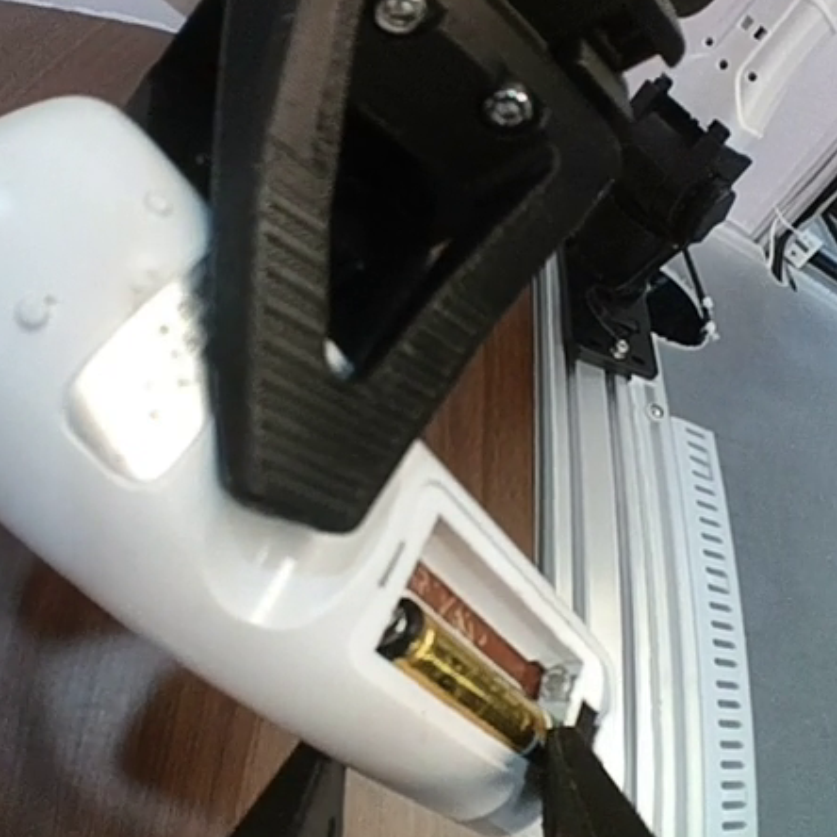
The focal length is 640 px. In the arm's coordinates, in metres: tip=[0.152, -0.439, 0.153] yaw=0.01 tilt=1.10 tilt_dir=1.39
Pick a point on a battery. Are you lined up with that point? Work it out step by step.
Battery: pixel (415, 643)
Spot straight below the gripper: (440, 757)
Offset right in the picture ≈ -0.014 m
Offset up in the picture ≈ 0.011 m
Picture right, in the arm's axes = (cos(yaw), sin(yaw)) = (cos(0.01), sin(0.01)) = (1.000, 0.010)
Picture up, in the arm's axes = (-sin(yaw), cos(yaw)) = (-0.010, 1.000)
Move = offset right * picture right + offset up * picture up = -0.014 * (1.000, 0.010) + 0.011 * (-0.010, 1.000) = (-0.014, 0.011) m
Target = tip + move = (0.152, -0.439) + (-0.014, 0.011) = (0.138, -0.428) m
Length of the move = sqrt((-0.014)^2 + 0.011^2) = 0.018 m
Lined up (within 0.02 m)? 0.018 < 0.02, so yes
